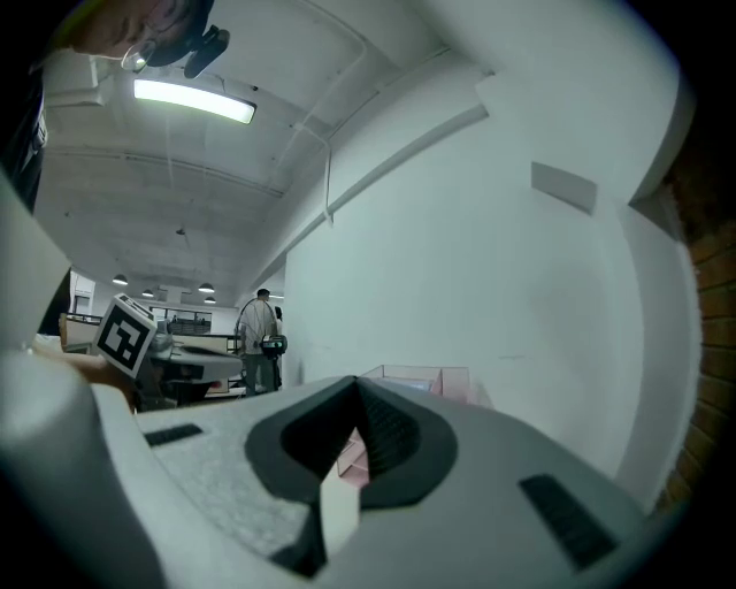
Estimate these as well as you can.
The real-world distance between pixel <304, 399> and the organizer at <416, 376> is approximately 610mm.
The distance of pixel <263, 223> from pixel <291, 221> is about 1760mm.
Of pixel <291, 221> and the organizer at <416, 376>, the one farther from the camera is pixel <291, 221>.
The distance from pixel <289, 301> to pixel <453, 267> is 1628mm.
